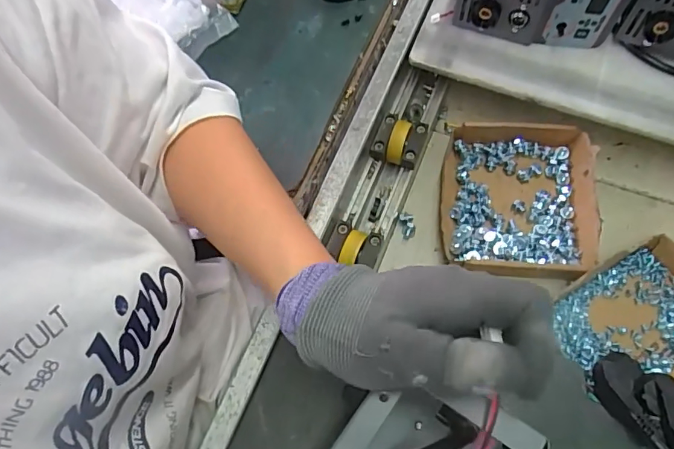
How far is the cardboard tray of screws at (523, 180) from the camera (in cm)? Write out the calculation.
Edge pixels: (438, 204), (598, 204)
True size ≈ 17.9 cm
Apparent size = 598 - 438 = 160 px
Focal length ≈ 470 px
Distance = focal length · true size / apparent size = 470 · 17.9 / 160 = 52.6 cm
